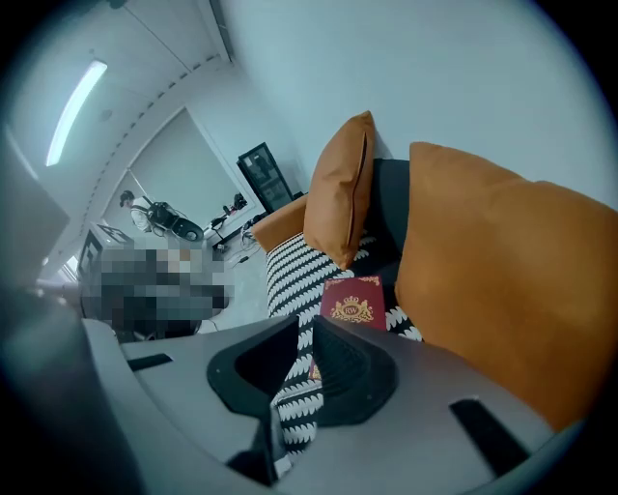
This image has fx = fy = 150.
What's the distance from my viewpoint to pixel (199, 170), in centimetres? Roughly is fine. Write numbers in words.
one hundred ninety-seven centimetres

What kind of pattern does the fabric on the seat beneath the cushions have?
Black and white zigzag-like stripes

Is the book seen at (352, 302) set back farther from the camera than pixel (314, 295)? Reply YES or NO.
NO

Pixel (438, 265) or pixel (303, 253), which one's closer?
pixel (438, 265)

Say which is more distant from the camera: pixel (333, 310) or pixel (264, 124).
pixel (264, 124)

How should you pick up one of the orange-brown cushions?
Grip it gently but firmly by an edge or corner, since it is soft and will squash.

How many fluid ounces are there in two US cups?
There are 16 US fluid ounces in two US cups.

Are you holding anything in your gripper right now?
No, the gripper doesn't appear to be holding anything.

